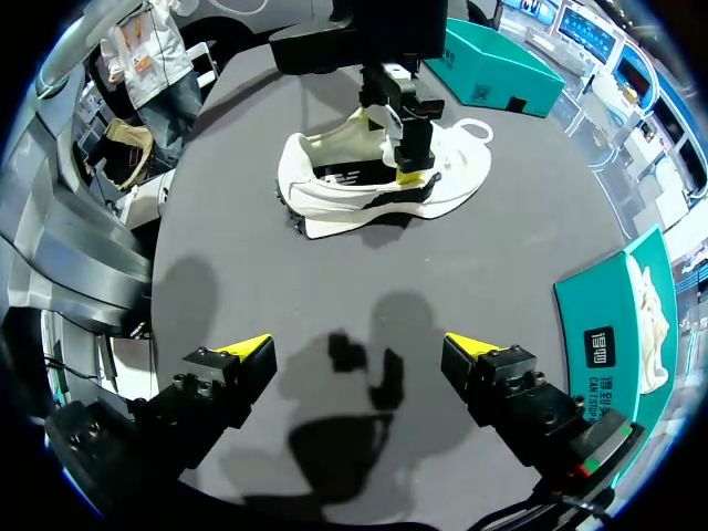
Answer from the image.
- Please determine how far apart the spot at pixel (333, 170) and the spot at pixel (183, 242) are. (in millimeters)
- Just about 260 mm.
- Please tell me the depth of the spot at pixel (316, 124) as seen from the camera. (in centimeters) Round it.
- Around 37 cm.
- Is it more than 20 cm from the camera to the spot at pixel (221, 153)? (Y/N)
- Y
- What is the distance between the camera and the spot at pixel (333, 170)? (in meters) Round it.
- Around 0.27 m.
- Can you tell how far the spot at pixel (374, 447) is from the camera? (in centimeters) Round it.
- Somewhere near 20 cm.
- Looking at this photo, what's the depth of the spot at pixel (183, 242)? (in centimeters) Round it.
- 29 cm from the camera.
